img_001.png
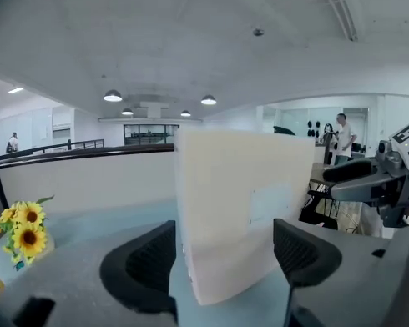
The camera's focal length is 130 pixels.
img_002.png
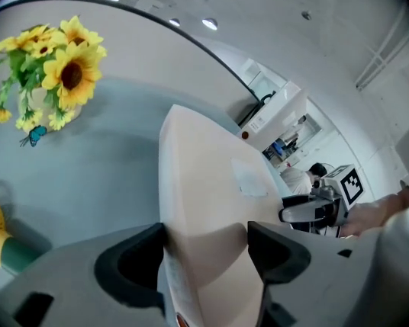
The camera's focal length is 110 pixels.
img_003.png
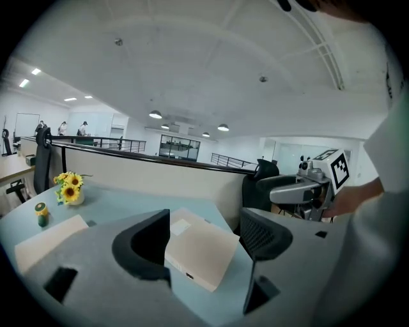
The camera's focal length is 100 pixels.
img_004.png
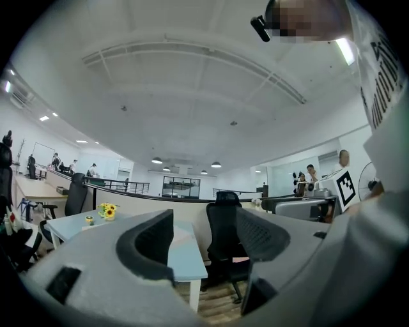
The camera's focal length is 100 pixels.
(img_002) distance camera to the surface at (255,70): 3.92m
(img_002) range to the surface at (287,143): 2.99m
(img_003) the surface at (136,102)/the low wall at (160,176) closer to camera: the low wall at (160,176)
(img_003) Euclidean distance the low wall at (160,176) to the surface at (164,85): 4.29m
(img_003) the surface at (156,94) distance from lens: 3.65m
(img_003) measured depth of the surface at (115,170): 0.54m
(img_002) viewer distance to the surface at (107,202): 0.12m
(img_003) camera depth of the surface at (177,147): 7.94m
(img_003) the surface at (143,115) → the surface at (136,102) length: 1.48m
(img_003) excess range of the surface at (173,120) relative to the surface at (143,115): 1.34m
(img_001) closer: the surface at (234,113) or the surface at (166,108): the surface at (234,113)
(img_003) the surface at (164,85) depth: 3.16m
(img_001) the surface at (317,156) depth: 1.51m
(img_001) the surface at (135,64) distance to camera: 3.23m
